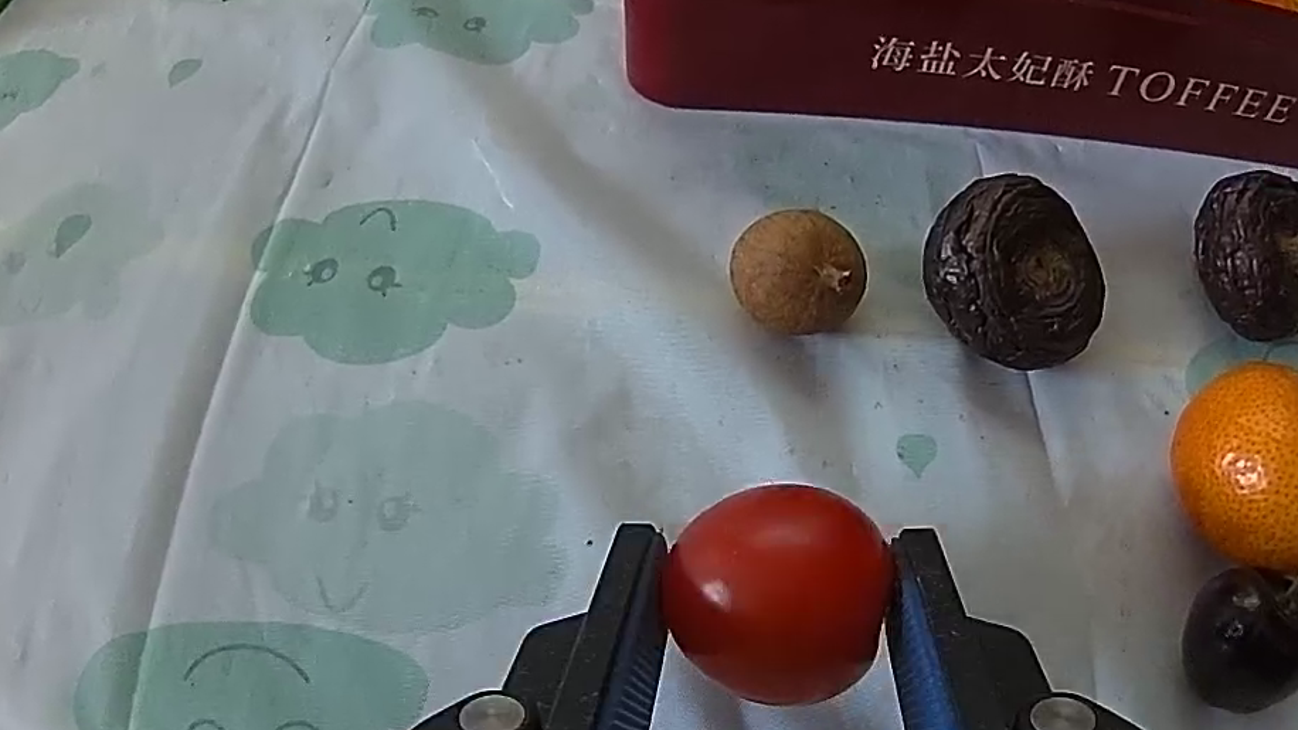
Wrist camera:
Using the usual image convention with the origin at the top-left corner, which has a greater row index: the brown longan or the red tomato at <777, 614>?
A: the brown longan B: the red tomato
B
Turning the photo upside down by spinning it 180 degrees, on which side would the red toffee tin at <1025, 82> appear, right or left?
A: right B: left
B
If objects in the photo were listed from top to bottom, which of the red tomato at <777, 614> or the brown longan would come earlier?
A: the red tomato B: the brown longan
B
If two balls were rolled at equal speed straight from the camera, one to the brown longan and one to the red tomato at <777, 614>, which object would be hit first, the red tomato at <777, 614> or the brown longan?
A: the brown longan B: the red tomato
B
